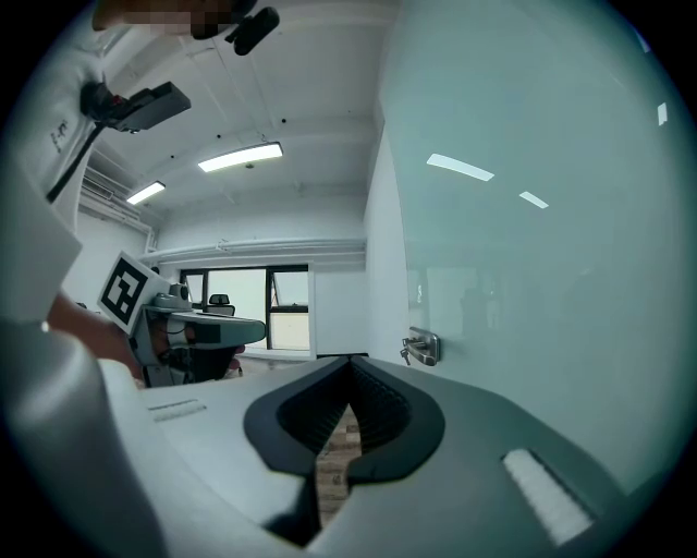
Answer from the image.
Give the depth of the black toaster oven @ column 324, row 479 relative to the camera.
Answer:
I can't tell, because I don't see any black toaster oven.
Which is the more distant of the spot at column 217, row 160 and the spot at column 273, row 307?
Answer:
The spot at column 273, row 307
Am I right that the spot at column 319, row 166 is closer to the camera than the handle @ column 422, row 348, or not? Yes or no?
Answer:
No
